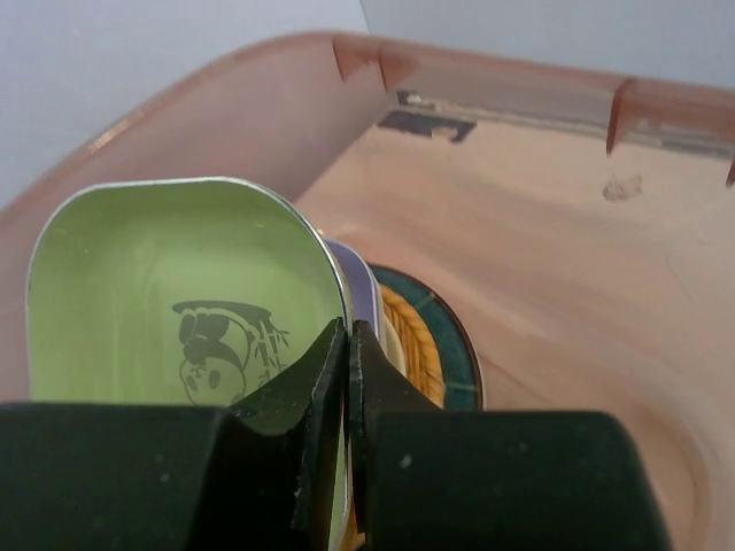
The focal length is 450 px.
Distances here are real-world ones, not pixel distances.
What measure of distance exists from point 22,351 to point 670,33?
50.7 centimetres

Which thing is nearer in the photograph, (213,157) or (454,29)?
(213,157)

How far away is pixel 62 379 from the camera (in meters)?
0.186

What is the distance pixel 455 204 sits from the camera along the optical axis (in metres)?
0.381

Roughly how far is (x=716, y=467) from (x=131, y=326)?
281 mm

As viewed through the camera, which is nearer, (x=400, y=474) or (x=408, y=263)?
(x=400, y=474)

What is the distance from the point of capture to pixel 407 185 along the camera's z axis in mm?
415

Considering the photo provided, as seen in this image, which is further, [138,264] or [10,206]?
[10,206]

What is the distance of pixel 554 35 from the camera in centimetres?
38.5

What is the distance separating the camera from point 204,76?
1.013 feet

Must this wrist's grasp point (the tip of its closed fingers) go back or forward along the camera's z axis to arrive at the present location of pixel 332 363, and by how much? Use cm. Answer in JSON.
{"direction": "back", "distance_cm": 4.5}

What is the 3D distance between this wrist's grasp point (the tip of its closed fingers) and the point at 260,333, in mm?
48

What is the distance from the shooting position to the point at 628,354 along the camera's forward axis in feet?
0.855

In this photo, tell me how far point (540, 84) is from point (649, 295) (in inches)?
6.52

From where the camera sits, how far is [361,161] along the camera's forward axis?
1.515 ft

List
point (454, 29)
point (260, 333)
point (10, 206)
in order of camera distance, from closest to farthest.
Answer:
1. point (260, 333)
2. point (10, 206)
3. point (454, 29)

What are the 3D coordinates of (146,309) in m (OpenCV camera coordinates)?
(-0.096, 0.012, 0.194)

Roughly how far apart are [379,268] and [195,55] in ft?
0.808

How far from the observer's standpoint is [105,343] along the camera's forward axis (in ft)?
0.639

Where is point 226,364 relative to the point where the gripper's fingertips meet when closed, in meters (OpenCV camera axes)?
(-0.052, 0.017, 0.035)

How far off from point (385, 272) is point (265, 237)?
140 millimetres

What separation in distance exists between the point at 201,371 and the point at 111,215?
7.3 cm

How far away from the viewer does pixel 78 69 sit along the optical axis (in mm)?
320

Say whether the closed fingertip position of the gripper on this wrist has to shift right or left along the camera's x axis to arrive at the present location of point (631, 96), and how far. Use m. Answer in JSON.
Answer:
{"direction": "right", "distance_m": 0.102}

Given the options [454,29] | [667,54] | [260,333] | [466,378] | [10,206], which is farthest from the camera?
[454,29]

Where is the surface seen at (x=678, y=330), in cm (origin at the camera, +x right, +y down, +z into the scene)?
(18.2, 2.8, 26.0)

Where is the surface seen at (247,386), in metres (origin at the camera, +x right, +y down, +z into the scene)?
(-0.049, 0.042, 0.182)
